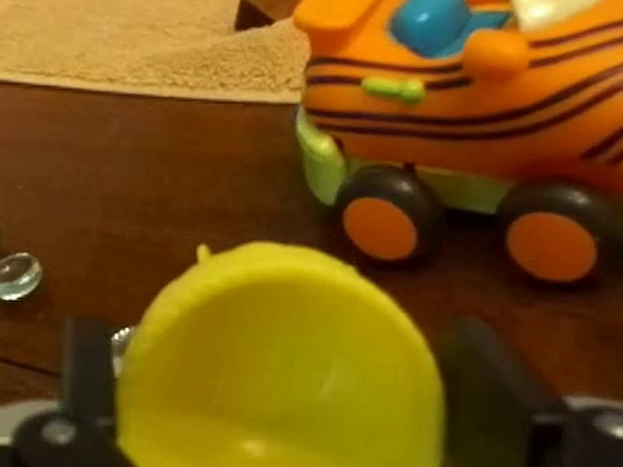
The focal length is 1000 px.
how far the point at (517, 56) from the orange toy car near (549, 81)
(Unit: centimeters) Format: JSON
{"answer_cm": 0.9}
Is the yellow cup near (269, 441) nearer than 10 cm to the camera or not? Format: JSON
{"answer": false}
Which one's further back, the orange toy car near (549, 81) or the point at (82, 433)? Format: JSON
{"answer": "orange toy car near (549, 81)"}
